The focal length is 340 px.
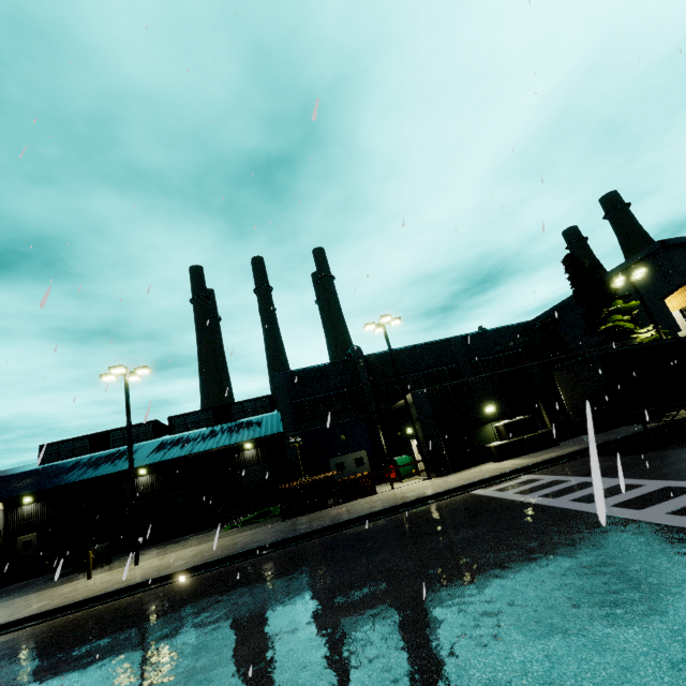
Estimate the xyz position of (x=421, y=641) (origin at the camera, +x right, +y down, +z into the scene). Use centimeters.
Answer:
(116, 439, 504)

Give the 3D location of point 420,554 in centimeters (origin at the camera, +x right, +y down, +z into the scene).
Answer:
(196, 535, 866)

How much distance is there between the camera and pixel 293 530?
1511cm

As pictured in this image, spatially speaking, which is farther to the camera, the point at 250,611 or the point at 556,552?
the point at 250,611

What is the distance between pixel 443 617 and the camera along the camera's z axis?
552 cm

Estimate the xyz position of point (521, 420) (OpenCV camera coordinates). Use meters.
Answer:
(10.37, 4.51, 19.92)

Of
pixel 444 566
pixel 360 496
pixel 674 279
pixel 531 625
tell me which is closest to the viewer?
pixel 531 625

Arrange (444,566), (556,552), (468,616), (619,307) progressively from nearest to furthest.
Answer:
(468,616), (556,552), (444,566), (619,307)

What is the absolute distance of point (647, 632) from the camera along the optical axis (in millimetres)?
4051

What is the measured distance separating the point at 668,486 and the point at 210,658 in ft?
37.3

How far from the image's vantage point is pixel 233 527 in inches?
862

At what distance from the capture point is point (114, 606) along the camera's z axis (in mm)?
11414

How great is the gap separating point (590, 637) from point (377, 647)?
113 inches

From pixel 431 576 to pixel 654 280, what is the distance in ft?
160

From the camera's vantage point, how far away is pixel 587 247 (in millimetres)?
55031

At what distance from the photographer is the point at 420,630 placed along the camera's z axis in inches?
210

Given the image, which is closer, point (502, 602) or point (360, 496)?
point (502, 602)

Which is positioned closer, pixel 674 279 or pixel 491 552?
pixel 491 552

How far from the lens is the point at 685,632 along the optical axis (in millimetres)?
3904

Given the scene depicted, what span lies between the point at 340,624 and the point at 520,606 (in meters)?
3.10

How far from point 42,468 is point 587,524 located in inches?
1556

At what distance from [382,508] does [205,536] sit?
13.7 metres

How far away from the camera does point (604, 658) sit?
151 inches
